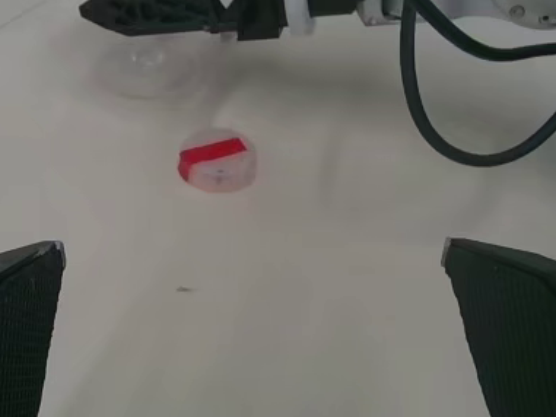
The camera depth at the point at x=200, y=168 is 27.4 centimeters.
The distance from the camera to the point at x=151, y=360 is 20.9 centimeters.
The distance between the lens and the point at x=148, y=72 is 33.4 centimeters.
Seen from the camera, the point at x=479, y=48 lies at a depth of 25.7 centimeters.
Of the point at x=197, y=334 and the point at x=35, y=391, the one in front from the camera's view is the point at x=35, y=391.
